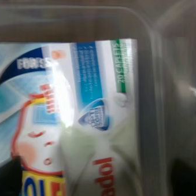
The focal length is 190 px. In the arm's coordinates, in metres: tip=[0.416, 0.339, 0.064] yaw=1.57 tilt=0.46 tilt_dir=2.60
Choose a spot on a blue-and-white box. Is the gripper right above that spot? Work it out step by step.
Blue-and-white box: pixel (8, 110)
Going straight down, the gripper lands at: (91, 164)
Error right in the picture: about -0.049 m
Error up in the picture: about 0.029 m
Picture right, in the arm's axes = (cos(yaw), sin(yaw)) = (cos(1.57), sin(1.57)) = (0.001, 1.000)
Picture up, in the arm's axes = (-sin(yaw), cos(yaw)) = (-1.000, 0.001)
Move = error right * picture right + error up * picture up = -0.049 * (0.001, 1.000) + 0.029 * (-1.000, 0.001) = (-0.029, -0.049) m
Goal = tip + move = (0.416, 0.339) + (-0.029, -0.049) = (0.387, 0.290) m
Distance to move = sqrt((-0.029)^2 + (-0.049)^2) = 0.057 m
Lined up (within 0.02 m)? 0.057 >= 0.02, so no
